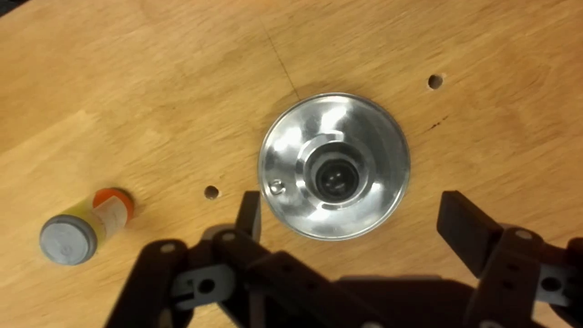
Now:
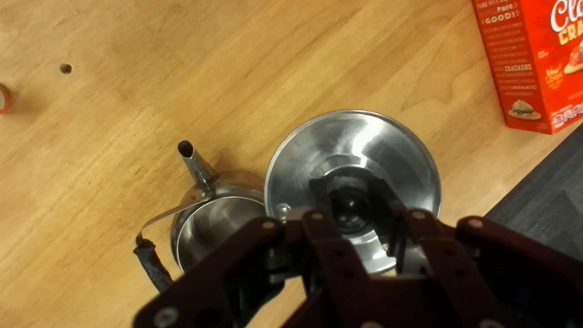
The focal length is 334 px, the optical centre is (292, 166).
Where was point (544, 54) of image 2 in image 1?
out of view
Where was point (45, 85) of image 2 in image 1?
[178, 206]
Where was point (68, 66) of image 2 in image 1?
[215, 191]
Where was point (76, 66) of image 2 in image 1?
[225, 193]
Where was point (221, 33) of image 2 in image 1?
[428, 200]
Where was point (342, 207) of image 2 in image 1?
moved
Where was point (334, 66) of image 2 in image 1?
hidden
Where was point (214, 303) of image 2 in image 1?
on the gripper
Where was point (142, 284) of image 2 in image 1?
out of view
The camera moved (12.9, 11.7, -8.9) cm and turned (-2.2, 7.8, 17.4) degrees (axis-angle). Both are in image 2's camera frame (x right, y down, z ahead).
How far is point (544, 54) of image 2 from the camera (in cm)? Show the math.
Match in image 1: out of view, so can't triangulate
Depth by eye ≈ 32.4 cm
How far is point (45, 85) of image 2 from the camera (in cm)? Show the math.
Match in image 1: (178, 206)
Lens distortion: small
With the camera's turn undone = (178, 206) rotated by (2.2, -7.8, -17.4) degrees = (143, 236)
Disparity in y = 236 - 85 = 151 px
Pixels from centre = 236 - 166 = 70 px
Depth = (focal length · move down - pixels from centre · move ahead) / disparity = (334 · 11.7 - 70 · (-8.9)) / 151 = (3907.8 - (-623)) / 151 = 4530.8 / 151 = 30.0 cm
